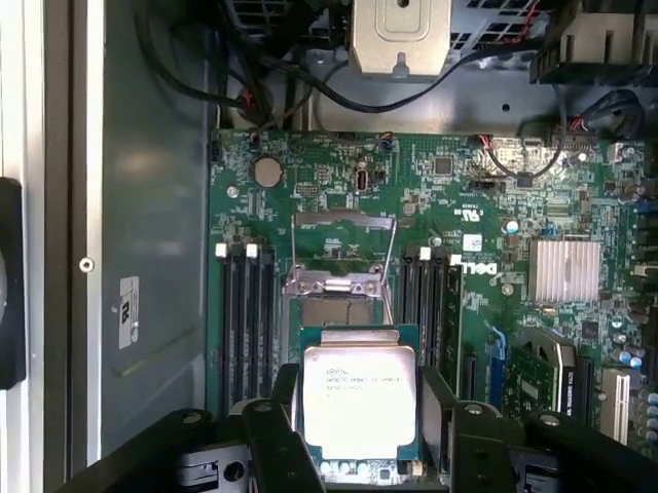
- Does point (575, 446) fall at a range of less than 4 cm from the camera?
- No
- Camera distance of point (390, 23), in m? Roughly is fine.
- ~0.20 m
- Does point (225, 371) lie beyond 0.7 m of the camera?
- No
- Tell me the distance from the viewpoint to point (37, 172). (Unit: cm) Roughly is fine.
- ~31 cm
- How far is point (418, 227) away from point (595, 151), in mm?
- ~136 mm
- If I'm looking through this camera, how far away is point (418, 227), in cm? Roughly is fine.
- ~28 cm
